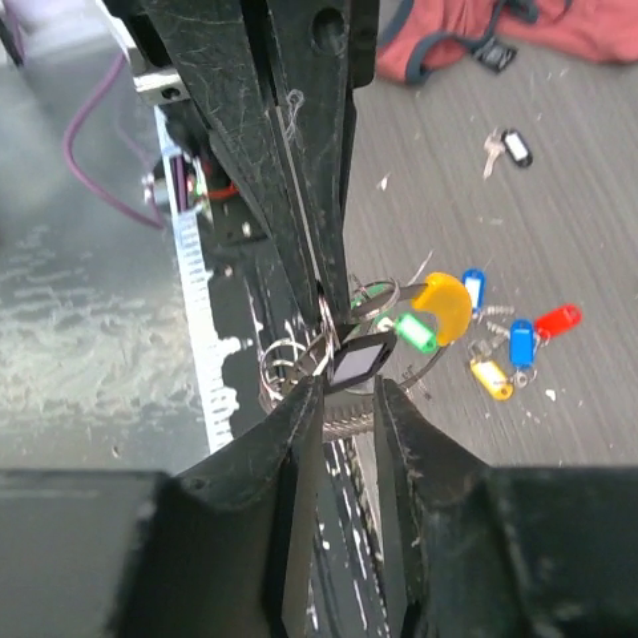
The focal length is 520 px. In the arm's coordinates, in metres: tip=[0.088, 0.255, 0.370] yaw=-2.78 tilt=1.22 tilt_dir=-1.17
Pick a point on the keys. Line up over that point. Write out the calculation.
Keys: at (521, 339)
Where the gripper would land: (385, 471)
Offset right in the picture ≈ 0.132 m
Offset up in the picture ≈ 0.119 m
Picture right, in the arm's axes = (cos(yaw), sin(yaw)) = (cos(-2.78), sin(-2.78)) = (-0.935, -0.354)
Picture up, in the arm's axes = (-sin(yaw), cos(yaw)) = (0.354, -0.935)
Move = offset right × picture right + offset up × picture up = 0.132 × (-0.935, -0.354) + 0.119 × (0.354, -0.935) = (-0.081, -0.158) m
Target = tip + move = (0.088, 0.255) + (-0.081, -0.158) = (0.007, 0.097) m
Distance to move = √((-0.081)² + (-0.158)²) = 0.178 m
Lined up already (within 0.02 m)? 0.178 ≥ 0.02, so no
